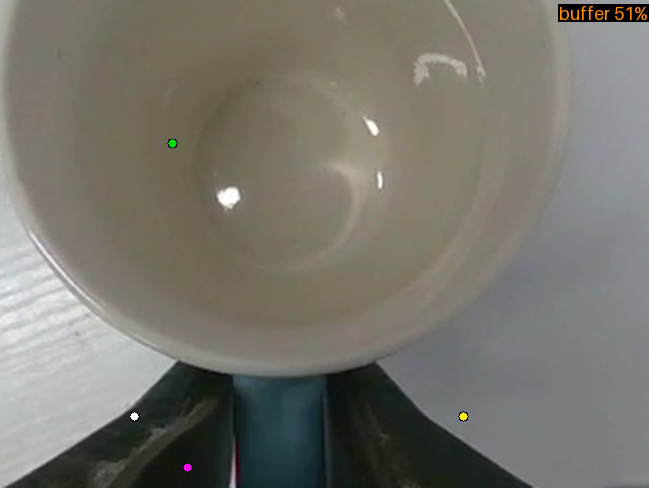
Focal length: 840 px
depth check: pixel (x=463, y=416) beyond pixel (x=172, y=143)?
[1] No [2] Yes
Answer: 2
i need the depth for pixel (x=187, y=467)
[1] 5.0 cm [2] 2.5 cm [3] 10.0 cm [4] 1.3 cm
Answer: 3
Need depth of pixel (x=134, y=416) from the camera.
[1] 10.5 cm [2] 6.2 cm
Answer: 1
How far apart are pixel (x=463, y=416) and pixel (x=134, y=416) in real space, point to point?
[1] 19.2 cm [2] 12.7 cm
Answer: 2
